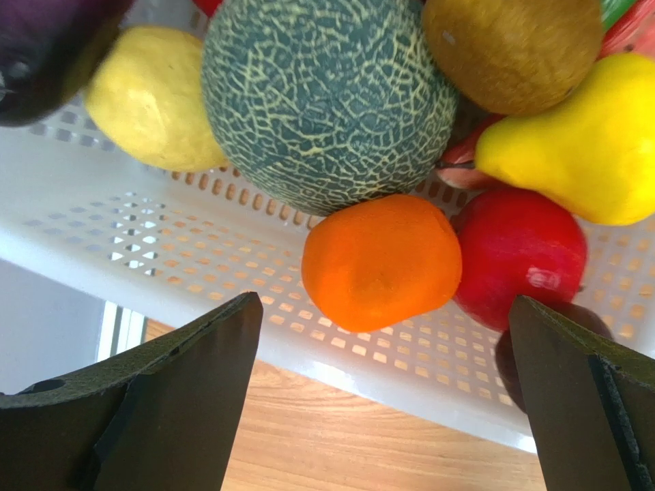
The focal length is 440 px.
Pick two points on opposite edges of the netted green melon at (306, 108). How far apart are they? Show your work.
Actual span ≈ 9.7 cm
Edge pixels: (205, 108), (457, 108)
Span in pixels = 457 - 205 = 252 px
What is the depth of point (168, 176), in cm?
27.6
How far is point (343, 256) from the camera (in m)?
0.17
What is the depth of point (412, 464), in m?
0.31
